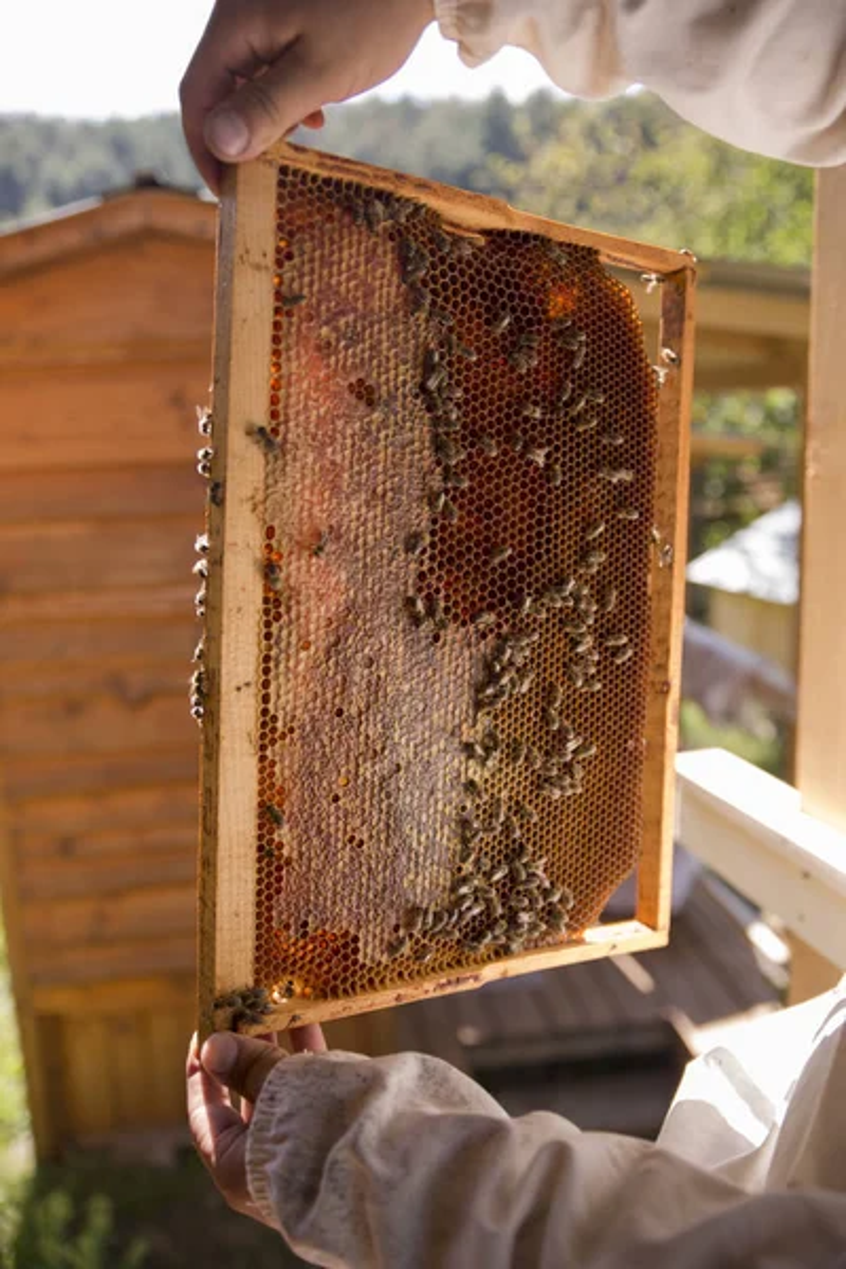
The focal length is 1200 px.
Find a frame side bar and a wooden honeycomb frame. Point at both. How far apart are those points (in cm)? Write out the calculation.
Frame side bar: at (237, 584), depth ≈ 62.8 cm
Wooden honeycomb frame: at (244, 591), depth ≈ 63.0 cm
Difference in the image plane ≈ 0.4 cm
Depth difference = 63.0 - 62.8 = 0.2 cm
Straight-line distance = sqrt(difference in the image plane^2 + depth difference^2) = sqrt(0.4^2 + 0.2^2) = 0.4 cm
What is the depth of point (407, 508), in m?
0.697
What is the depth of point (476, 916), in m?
0.745
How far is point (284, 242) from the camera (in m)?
0.639
